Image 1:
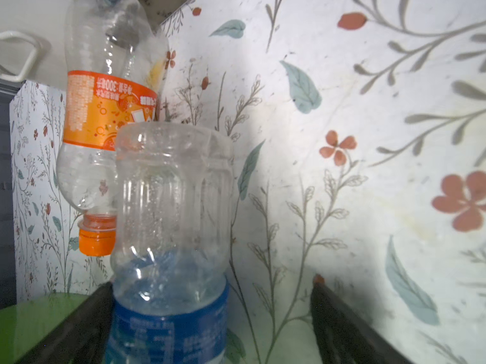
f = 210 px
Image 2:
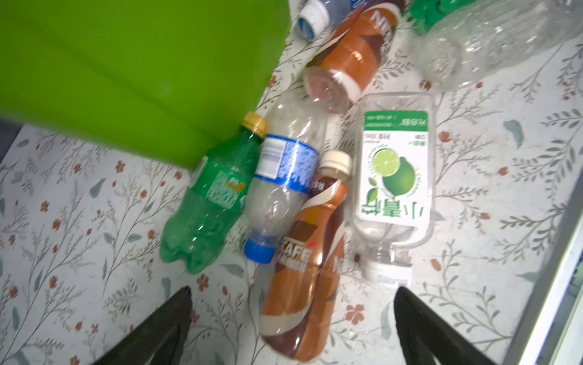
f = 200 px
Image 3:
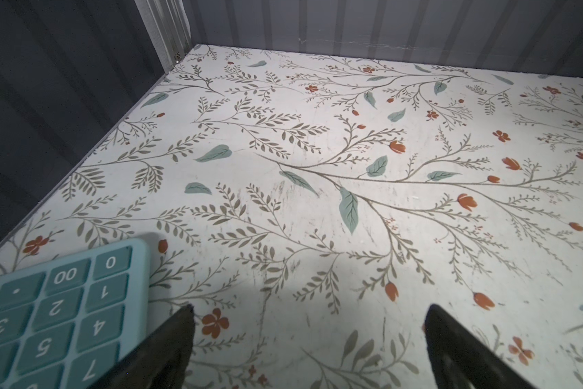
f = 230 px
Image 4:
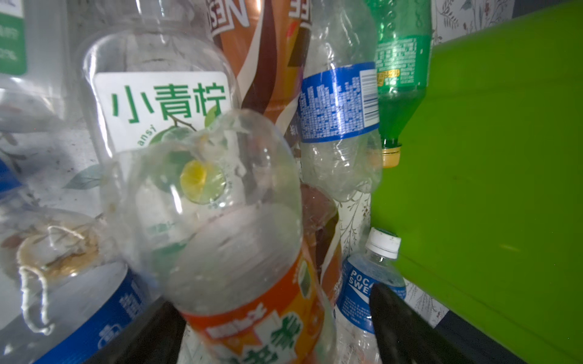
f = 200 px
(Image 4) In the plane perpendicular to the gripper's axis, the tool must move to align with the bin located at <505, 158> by 5.9 inches to the right and 1.5 inches up.
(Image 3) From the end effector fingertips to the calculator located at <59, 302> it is 5.2 inches.
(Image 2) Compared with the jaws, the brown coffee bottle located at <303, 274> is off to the right.
